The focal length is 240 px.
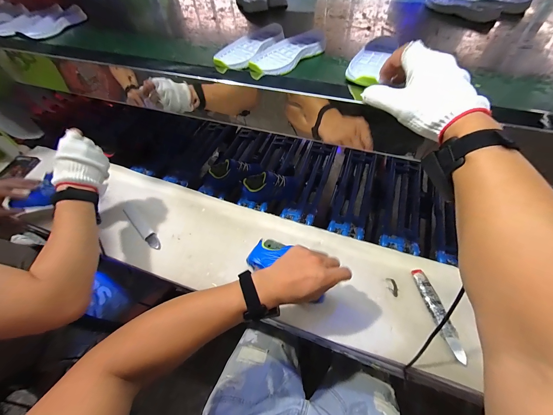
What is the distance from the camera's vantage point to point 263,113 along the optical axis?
0.879m

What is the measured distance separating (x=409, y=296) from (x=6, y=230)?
99.5 cm

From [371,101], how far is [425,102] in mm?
77

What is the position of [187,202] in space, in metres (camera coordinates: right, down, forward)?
(-0.236, -0.013, 0.639)

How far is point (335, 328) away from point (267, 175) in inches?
16.42

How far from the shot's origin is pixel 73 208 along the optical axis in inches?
16.20

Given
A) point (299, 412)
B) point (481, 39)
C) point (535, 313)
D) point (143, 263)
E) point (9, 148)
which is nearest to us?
point (535, 313)

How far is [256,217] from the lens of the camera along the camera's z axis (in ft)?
2.009

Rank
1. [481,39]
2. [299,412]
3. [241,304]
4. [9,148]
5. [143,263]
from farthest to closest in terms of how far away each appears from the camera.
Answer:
[9,148] → [481,39] → [143,263] → [299,412] → [241,304]

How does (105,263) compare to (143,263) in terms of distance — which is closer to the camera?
(143,263)

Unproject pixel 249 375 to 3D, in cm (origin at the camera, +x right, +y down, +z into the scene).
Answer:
(-6.0, 37.6, 54.2)

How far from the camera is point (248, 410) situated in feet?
1.568

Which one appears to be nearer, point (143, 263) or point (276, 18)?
point (143, 263)

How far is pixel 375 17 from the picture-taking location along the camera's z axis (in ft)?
1.984

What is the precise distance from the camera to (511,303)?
196 millimetres

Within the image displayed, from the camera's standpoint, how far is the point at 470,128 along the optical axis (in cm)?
26.1

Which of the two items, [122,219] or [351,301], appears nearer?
[351,301]

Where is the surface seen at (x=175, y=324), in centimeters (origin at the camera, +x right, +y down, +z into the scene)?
(-13.5, 15.5, 32.1)

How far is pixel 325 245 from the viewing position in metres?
0.563

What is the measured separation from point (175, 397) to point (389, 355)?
2.919 ft

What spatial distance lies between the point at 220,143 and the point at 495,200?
866mm

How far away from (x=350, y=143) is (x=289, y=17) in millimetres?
417

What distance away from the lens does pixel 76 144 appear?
467 mm
